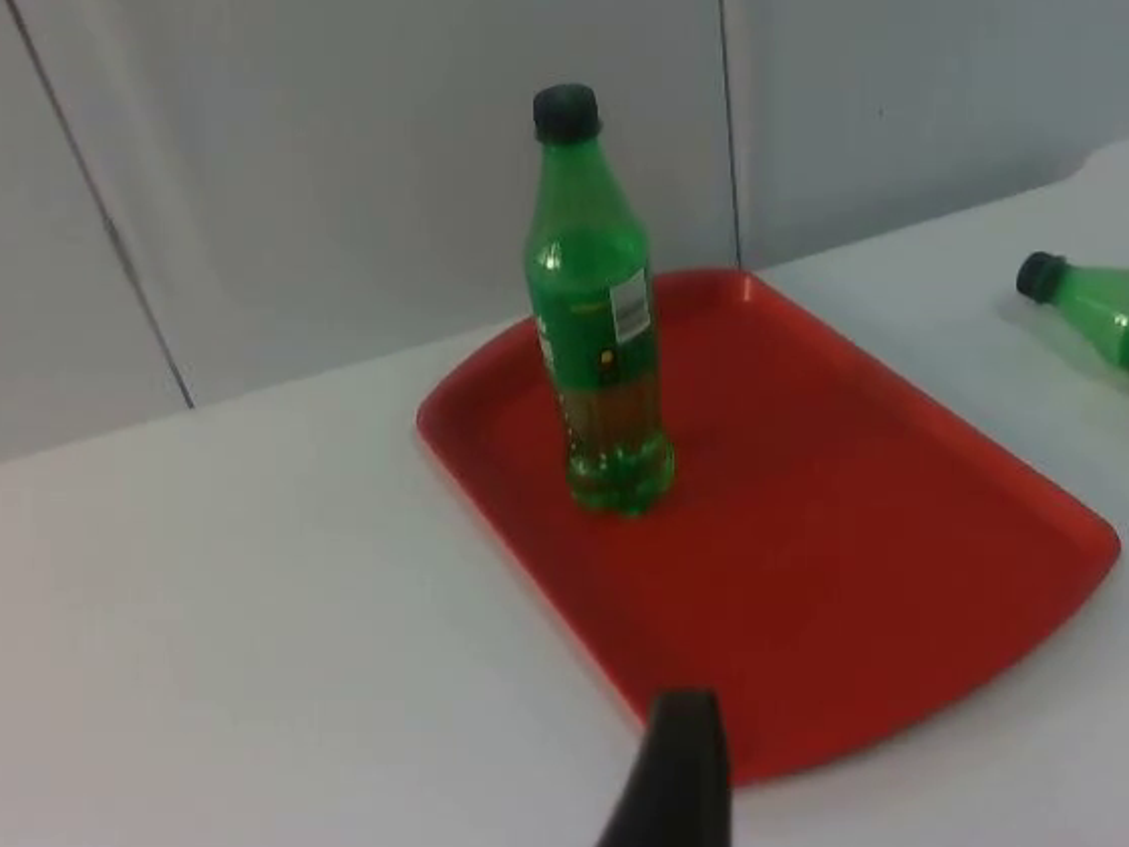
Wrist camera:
Prompt: Jaw opening for the bottle seen at (586, 244)? [centimeters] Leave out the unit.
Response: 5.9

Prompt: Jaw opening for the black cap seen at (568, 119)? [centimeters] Leave out the unit.
Response: 2.7

Prompt: Camera-to-tray range? [centimeters] Leave out the unit.
Response: 63.8

Prompt: I'd like the distance from the camera to the bottle seen at (586, 244). [centimeters] Leave out the unit.
Response: 57.3

